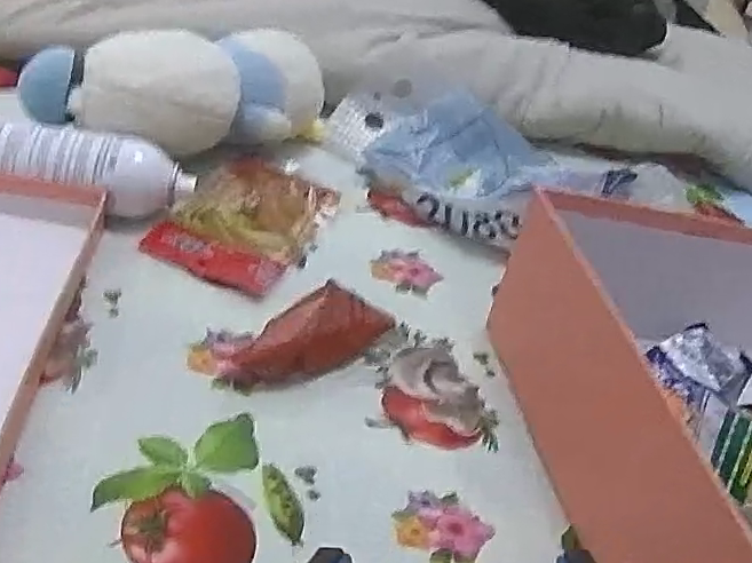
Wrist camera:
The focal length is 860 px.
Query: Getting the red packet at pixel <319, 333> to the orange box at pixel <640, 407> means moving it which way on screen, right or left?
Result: right
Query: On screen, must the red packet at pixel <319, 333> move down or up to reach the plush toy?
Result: up
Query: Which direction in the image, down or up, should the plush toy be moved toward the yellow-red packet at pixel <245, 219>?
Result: down
